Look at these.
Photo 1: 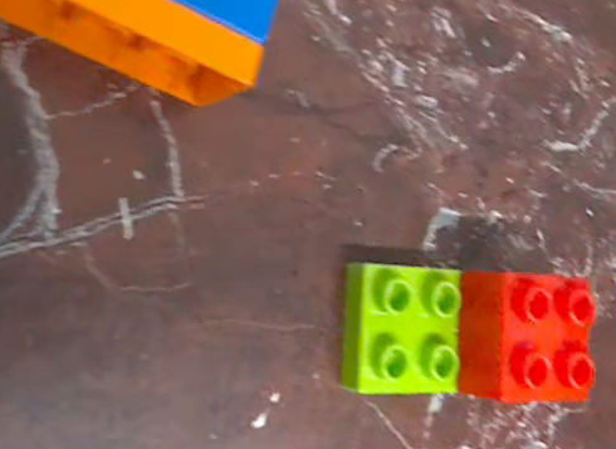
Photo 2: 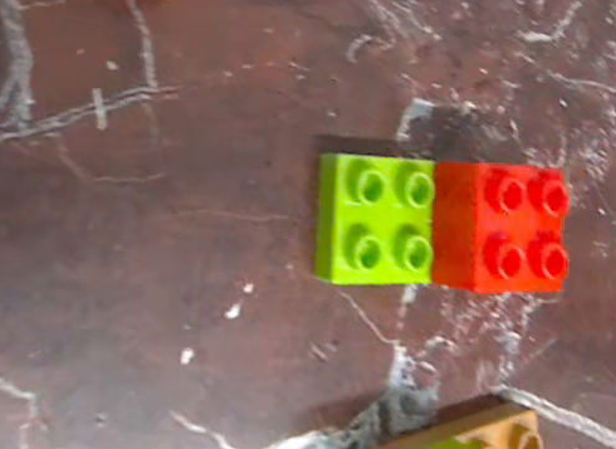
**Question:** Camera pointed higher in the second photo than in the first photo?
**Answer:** no

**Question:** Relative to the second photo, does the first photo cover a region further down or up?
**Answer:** up

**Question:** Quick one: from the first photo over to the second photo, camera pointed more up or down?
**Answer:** down

